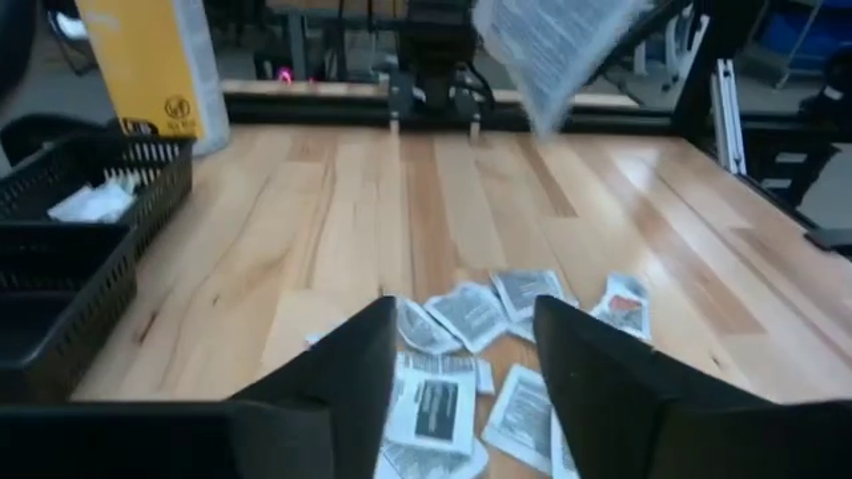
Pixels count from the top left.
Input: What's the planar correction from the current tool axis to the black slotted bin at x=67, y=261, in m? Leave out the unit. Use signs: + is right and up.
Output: -0.253, -0.053
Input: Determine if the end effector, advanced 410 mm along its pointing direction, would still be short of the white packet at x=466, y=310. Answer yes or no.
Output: no
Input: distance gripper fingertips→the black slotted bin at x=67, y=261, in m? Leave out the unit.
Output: 0.307
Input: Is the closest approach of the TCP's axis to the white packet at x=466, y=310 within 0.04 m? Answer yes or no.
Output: no
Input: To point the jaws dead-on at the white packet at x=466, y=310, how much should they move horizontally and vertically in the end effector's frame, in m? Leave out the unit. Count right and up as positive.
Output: 0.016, -0.093
